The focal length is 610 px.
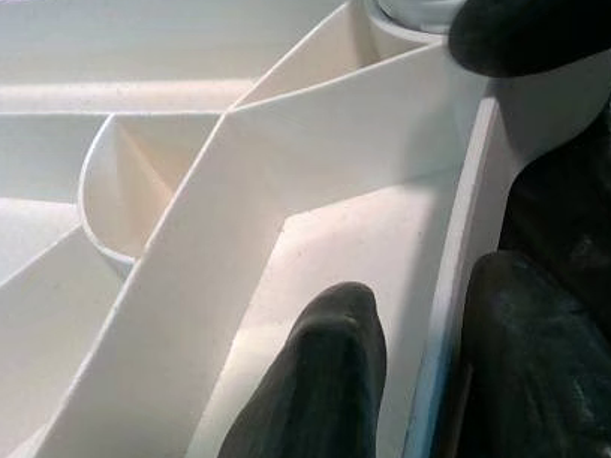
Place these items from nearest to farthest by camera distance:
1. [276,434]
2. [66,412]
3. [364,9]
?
[276,434]
[66,412]
[364,9]

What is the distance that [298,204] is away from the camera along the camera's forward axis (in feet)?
0.527

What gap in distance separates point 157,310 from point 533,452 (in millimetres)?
82

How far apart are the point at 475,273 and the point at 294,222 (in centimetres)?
7.6

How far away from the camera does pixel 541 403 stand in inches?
2.43

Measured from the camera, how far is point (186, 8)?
0.192 meters

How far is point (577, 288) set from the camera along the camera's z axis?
0.116 meters

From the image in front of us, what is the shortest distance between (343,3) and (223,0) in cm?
4.6

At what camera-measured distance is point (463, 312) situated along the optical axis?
87 millimetres

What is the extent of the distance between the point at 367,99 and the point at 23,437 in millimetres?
107

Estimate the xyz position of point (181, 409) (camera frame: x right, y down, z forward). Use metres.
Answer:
(-0.025, 0.037, 0.128)

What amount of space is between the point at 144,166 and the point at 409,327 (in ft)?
0.253

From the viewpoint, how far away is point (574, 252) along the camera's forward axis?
0.122 meters

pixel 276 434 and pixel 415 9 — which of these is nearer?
pixel 276 434

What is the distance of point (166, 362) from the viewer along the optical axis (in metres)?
0.125

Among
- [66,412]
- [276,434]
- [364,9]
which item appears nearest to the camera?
[276,434]

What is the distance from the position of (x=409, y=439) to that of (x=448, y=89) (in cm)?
7.3

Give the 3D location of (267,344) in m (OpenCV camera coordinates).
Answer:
(-0.008, 0.026, 0.138)

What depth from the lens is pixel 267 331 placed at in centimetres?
14.1

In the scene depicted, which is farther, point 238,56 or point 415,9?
point 238,56

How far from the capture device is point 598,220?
0.410ft

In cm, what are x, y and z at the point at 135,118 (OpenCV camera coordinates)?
(-4.1, -2.7, 15.1)

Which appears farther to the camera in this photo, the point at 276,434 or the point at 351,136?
the point at 351,136
